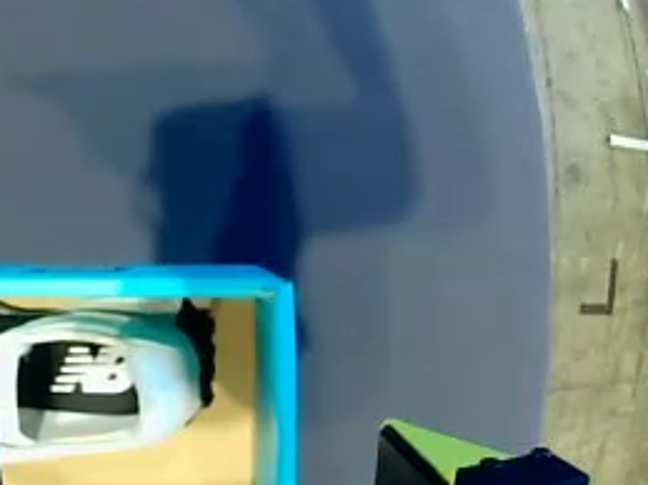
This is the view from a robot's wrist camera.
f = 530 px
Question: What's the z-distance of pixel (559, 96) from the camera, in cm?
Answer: 129.3 centimetres

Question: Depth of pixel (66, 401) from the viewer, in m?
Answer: 0.290 metres

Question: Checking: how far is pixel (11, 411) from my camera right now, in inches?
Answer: 8.7 inches

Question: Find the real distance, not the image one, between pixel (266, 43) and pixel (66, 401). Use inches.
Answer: 11.1 inches

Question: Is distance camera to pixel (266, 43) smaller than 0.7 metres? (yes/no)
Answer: Yes

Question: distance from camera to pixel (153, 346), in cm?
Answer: 25.0 centimetres

